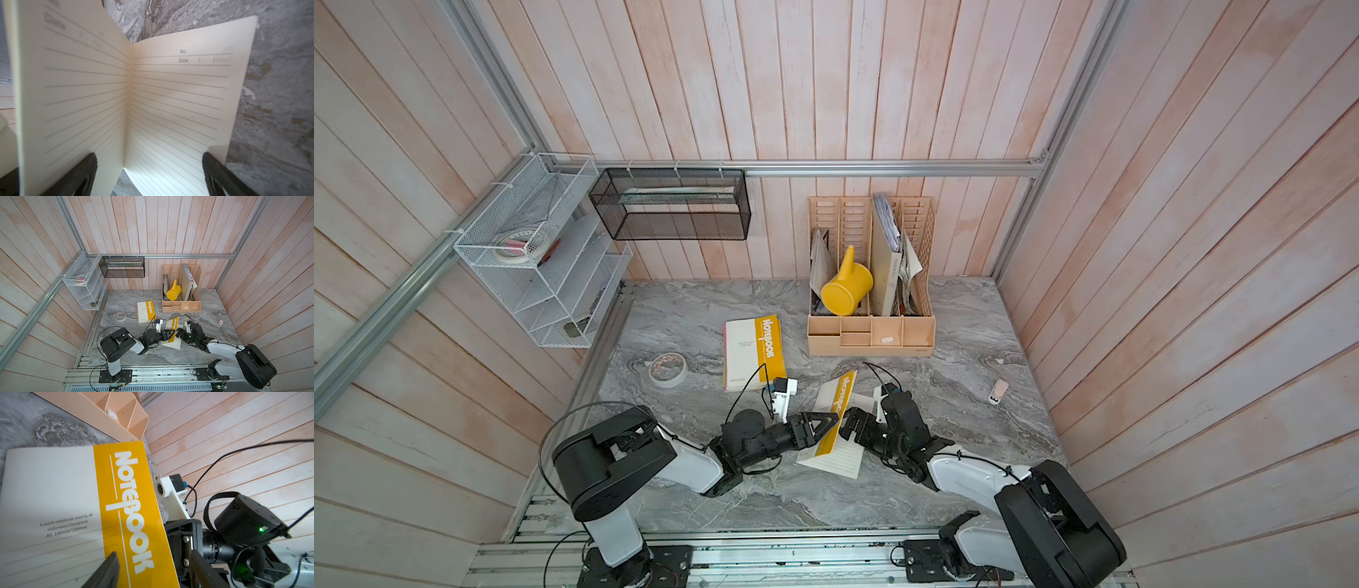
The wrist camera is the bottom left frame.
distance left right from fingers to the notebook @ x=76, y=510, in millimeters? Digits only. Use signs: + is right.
-69

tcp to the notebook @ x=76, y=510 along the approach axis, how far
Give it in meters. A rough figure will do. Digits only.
0.02

